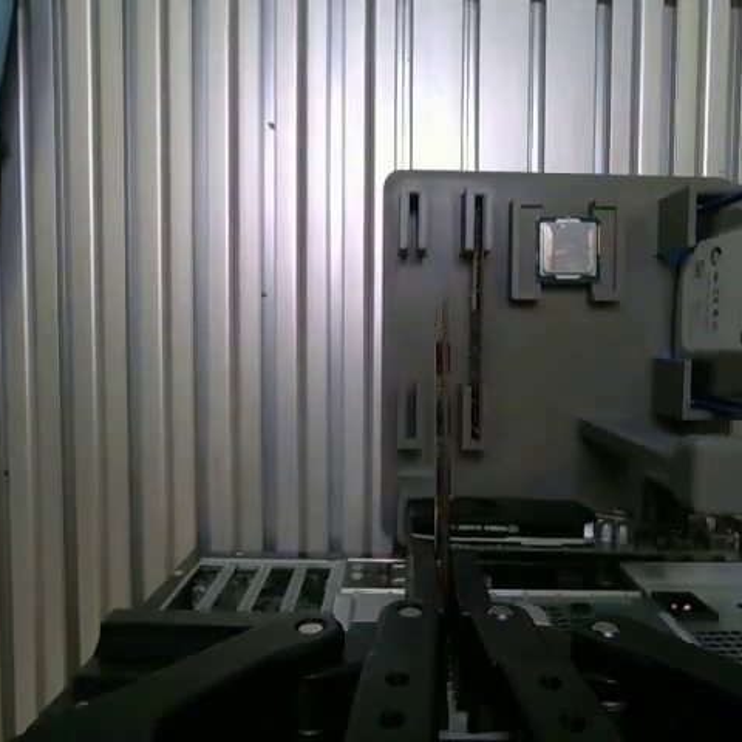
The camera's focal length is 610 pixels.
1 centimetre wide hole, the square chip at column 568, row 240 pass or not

no

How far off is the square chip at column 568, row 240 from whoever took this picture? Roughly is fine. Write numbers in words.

thirty-four centimetres

